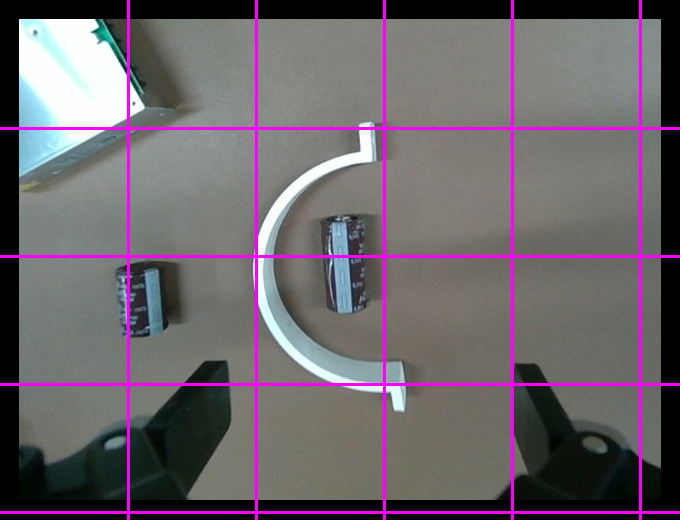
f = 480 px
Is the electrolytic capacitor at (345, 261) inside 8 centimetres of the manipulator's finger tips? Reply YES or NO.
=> NO.
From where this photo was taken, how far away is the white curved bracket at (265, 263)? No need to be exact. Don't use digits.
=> Thirty-two centimetres.
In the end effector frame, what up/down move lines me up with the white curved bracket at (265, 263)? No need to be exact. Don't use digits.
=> One centimetre up.
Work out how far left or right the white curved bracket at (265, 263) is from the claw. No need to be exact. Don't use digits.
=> Eight centimetres left.
